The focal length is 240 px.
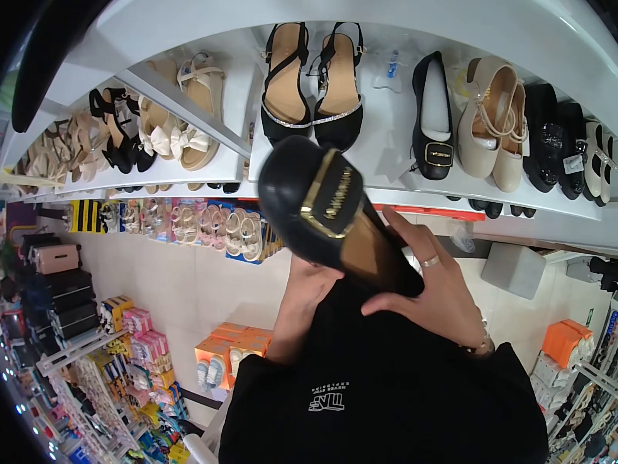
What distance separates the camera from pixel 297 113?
0.374 meters

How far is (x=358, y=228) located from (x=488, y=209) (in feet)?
2.454

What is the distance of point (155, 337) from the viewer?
160.7 cm

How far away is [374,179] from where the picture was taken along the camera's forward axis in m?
0.396

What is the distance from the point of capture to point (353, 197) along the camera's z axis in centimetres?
15.3

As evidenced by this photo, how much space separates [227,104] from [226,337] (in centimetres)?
142.1

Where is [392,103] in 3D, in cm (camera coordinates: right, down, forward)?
(15.7, -25.0, 39.3)

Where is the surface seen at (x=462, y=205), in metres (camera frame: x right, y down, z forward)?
(0.540, -0.093, 0.713)

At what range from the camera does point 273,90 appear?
0.343 m

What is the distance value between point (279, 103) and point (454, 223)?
135.4 centimetres

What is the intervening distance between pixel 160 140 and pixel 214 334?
4.606 feet

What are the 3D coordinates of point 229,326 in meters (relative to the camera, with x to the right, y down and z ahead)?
(-0.579, 0.672, 1.547)

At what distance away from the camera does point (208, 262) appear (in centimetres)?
163.3

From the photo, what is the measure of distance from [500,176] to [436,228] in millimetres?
1097

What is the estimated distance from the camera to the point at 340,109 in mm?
376

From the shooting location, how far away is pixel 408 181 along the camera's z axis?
387mm

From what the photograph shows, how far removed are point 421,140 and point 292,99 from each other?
229 mm

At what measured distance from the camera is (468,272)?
1.286 metres
